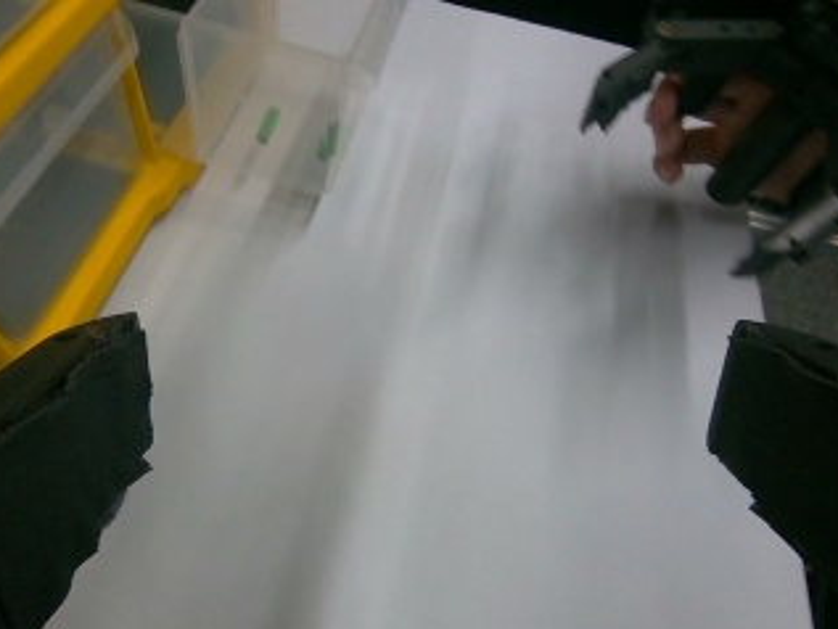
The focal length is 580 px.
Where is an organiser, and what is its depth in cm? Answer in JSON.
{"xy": [284, 59], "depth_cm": 22.6}
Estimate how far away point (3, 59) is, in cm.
17.7
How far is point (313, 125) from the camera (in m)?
0.254
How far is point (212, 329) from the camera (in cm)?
27.0
